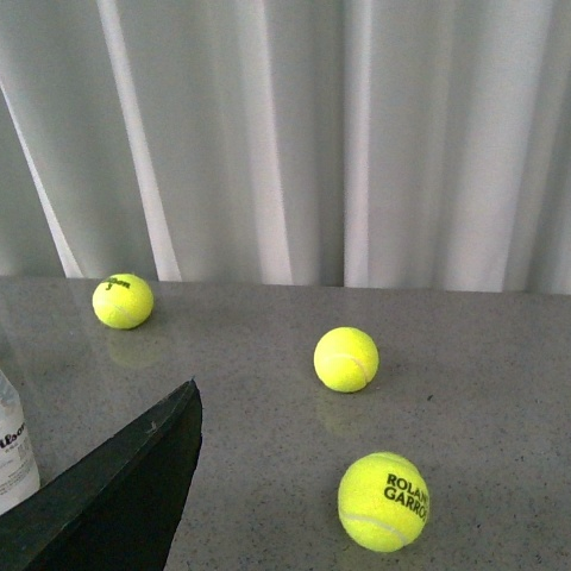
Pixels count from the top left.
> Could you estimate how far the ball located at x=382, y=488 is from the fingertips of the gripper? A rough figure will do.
26 cm
